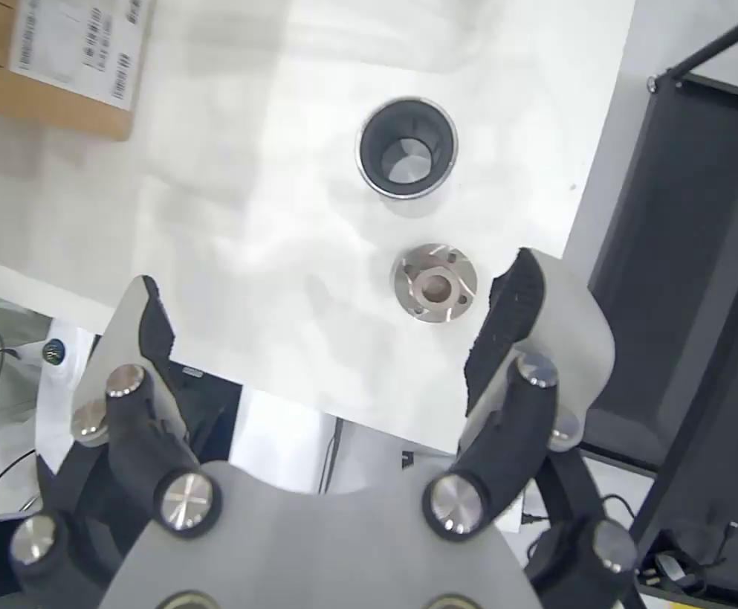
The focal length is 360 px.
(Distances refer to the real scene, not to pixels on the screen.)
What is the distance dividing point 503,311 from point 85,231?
0.353 m

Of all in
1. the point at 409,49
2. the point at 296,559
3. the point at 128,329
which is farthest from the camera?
the point at 409,49

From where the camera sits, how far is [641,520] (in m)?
0.496

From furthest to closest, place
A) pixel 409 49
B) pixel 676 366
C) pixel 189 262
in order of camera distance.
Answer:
pixel 676 366 > pixel 189 262 > pixel 409 49

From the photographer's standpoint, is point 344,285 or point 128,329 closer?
point 128,329

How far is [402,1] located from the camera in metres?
0.213

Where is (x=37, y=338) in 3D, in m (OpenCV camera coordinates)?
(-0.778, 0.088, 0.750)

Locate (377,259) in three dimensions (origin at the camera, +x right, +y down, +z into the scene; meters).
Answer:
(0.005, -0.033, 0.262)

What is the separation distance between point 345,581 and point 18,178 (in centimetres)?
42.9

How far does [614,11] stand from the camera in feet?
0.663

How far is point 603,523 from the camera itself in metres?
0.073

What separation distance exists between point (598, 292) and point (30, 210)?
0.966m

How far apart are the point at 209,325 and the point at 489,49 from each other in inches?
11.65

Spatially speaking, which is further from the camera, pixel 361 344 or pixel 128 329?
pixel 361 344

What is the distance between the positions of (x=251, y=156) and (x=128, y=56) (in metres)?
0.120

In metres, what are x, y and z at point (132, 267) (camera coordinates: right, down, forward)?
(-0.209, -0.031, 0.289)

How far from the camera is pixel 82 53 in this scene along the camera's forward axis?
188 mm

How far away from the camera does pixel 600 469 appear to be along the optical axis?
0.926 metres

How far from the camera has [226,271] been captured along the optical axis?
279 millimetres

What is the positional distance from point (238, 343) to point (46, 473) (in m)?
0.762

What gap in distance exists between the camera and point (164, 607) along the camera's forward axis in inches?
1.92

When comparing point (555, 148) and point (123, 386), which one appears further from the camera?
point (555, 148)

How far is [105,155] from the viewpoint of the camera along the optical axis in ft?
0.870
